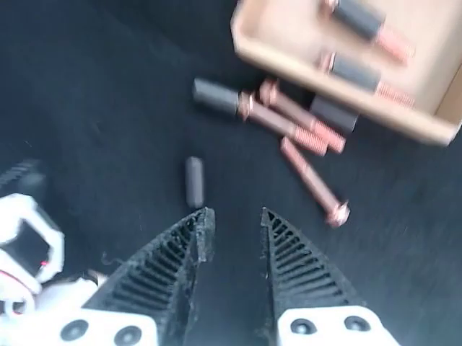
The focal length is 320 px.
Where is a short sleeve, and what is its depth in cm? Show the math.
Pixel: (194, 182)
Edge pixels: (194, 156), (194, 207)
Span in pixels = 207 - 156 = 51 px
Real span ≈ 4.3 cm
Depth = focal length · real span / span in pixels = 320 · 4.3 / 51 = 27.0 cm
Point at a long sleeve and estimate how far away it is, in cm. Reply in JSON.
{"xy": [214, 97], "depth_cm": 24.4}
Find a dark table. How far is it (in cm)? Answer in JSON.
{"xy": [109, 107], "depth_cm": 26.9}
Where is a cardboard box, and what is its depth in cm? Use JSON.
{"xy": [282, 28], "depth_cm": 24.5}
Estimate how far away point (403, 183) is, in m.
0.251
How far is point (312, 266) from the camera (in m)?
0.097
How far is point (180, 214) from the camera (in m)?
0.275
